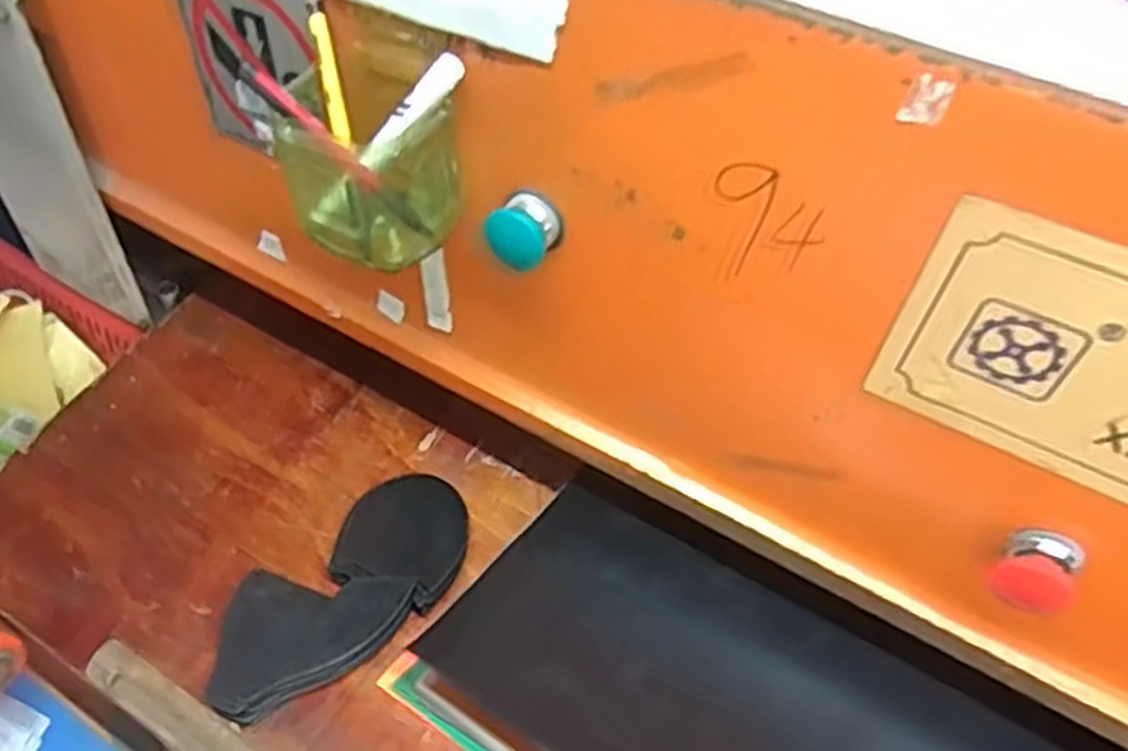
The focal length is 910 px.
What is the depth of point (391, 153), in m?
0.462
